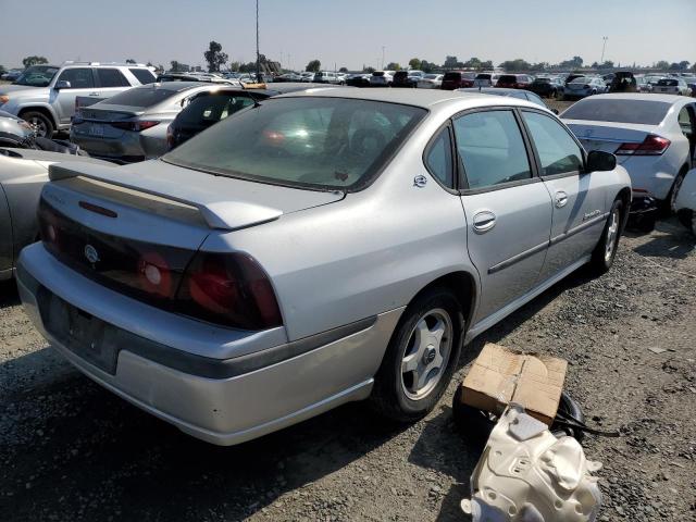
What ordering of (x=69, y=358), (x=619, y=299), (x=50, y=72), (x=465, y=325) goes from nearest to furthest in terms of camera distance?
(x=69, y=358)
(x=465, y=325)
(x=619, y=299)
(x=50, y=72)

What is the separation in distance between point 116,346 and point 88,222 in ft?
1.79

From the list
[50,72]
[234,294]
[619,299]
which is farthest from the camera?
[50,72]

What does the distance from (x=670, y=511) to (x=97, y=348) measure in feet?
7.89

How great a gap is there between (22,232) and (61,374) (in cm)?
128

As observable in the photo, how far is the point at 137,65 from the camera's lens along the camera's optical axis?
44.7 feet

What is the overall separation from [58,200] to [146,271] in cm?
79

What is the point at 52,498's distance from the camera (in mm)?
2299

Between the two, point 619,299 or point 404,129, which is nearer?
point 404,129

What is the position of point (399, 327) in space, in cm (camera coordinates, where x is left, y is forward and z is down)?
(-22, 255, 29)

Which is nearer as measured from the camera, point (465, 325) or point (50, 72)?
point (465, 325)

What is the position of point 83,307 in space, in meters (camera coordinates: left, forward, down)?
(1.03, 2.28, 0.18)

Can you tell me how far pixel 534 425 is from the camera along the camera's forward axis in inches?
94.4

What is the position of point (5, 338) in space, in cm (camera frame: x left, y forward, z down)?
(212, 363, 48)

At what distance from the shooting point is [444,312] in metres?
2.86

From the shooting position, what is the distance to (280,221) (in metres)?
2.13

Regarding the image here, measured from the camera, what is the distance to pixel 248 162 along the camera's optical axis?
2877mm

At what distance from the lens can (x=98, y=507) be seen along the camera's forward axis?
2266 millimetres

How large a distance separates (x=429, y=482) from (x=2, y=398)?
2148 mm

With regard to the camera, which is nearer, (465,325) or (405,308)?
(405,308)

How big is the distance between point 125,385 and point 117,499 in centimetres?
50

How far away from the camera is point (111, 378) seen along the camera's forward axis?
223 cm

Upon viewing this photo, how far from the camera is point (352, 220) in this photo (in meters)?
2.32
